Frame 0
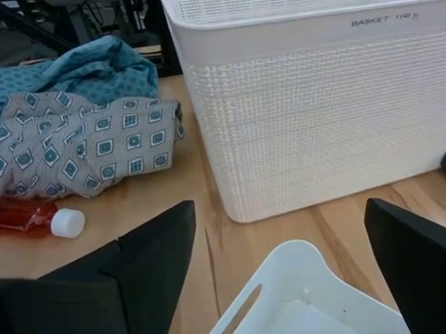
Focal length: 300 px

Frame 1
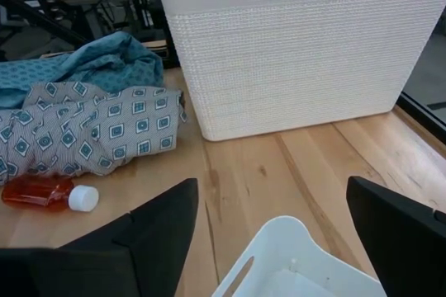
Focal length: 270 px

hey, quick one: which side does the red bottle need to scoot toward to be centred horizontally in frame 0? Right
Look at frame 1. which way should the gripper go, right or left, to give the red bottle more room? Right
